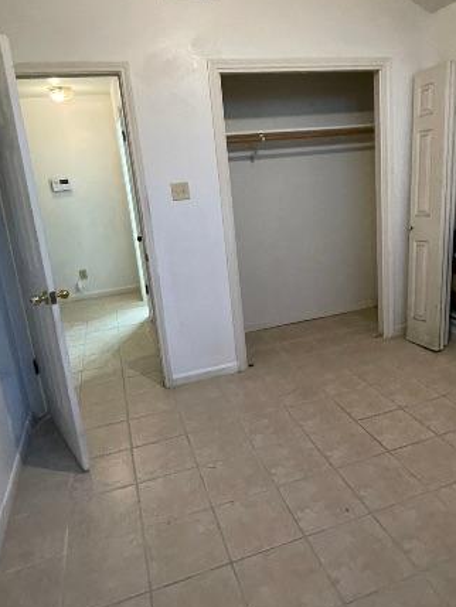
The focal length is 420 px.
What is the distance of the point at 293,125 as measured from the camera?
3319 mm

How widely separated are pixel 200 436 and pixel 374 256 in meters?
2.45

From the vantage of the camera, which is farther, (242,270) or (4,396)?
(242,270)

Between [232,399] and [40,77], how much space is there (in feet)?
7.17

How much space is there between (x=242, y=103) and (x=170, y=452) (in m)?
2.56

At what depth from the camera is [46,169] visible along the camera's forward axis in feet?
15.8

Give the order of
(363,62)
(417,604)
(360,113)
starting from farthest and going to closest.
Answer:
(360,113), (363,62), (417,604)

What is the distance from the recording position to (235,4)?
2389mm

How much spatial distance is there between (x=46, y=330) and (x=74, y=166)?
3439mm

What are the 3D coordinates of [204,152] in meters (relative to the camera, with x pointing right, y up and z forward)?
(-0.14, 0.97, 2.58)

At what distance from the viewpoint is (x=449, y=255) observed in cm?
286

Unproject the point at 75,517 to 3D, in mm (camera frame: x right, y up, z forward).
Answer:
(-661, -928, 1945)

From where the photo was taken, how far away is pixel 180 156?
8.34ft

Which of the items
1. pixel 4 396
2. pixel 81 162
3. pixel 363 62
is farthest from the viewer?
pixel 81 162

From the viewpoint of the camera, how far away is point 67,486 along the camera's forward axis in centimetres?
214

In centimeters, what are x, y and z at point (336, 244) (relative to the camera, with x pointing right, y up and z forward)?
(100, 56, 374)

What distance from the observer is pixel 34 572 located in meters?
1.70

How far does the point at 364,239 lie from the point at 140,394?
2399mm

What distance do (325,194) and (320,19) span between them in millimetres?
1381

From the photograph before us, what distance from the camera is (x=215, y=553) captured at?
1.68m

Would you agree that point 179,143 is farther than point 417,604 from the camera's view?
Yes

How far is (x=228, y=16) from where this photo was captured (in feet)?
7.86

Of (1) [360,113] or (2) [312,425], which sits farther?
(1) [360,113]
